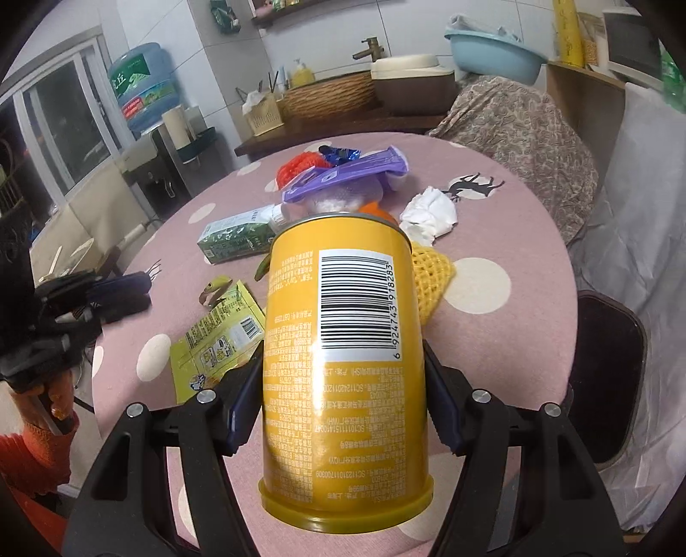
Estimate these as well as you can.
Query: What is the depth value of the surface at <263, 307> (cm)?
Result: 27.4
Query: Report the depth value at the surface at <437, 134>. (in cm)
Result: 64.2
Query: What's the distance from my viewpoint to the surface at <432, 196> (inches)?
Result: 11.6
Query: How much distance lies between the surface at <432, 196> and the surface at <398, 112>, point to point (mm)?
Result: 536
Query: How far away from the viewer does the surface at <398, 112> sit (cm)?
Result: 66.0
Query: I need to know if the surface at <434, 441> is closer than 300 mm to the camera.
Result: yes
